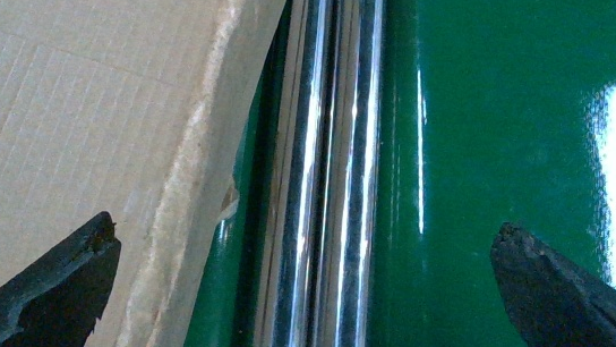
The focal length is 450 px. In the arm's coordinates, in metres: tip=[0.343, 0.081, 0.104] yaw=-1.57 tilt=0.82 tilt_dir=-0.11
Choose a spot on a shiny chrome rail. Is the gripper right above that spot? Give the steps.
Shiny chrome rail: at (340, 129)
Where the gripper would land: (244, 246)
Error right in the picture ≈ 0.059 m
Error up in the picture ≈ 0.072 m
Picture right, in the arm's axes = (cos(yaw), sin(yaw)) = (cos(-1.57), sin(-1.57)) = (0.001, -1.000)
Picture up, in the arm's axes = (-sin(yaw), cos(yaw)) = (1.000, 0.001)
Move = error right × picture right + error up × picture up = 0.059 × (0.001, -1.000) + 0.072 × (1.000, 0.001) = (0.072, -0.059) m
Goal = tip + move = (0.343, 0.081) + (0.072, -0.059) = (0.415, 0.022) m
Distance to move = √(0.072² + (-0.059)²) = 0.093 m
Lined up (within 0.02 m)? 0.093 ≥ 0.02, so no
